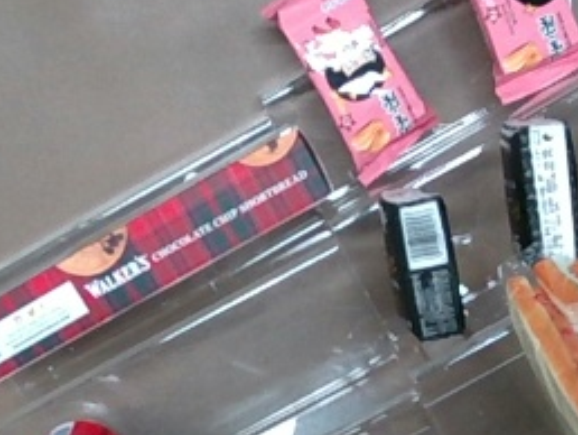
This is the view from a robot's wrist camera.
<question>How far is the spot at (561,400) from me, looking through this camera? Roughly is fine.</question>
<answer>~0.37 metres</answer>
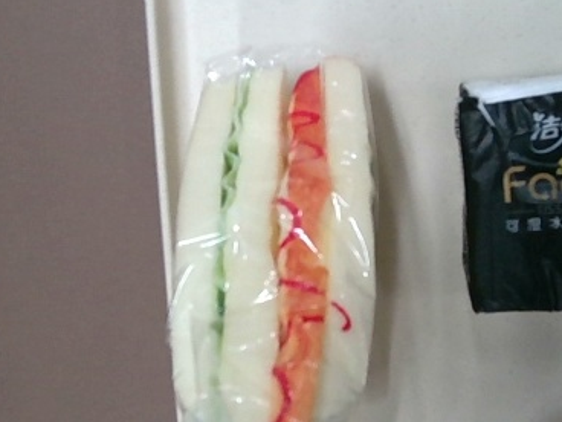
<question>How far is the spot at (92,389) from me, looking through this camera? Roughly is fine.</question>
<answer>~0.26 metres</answer>
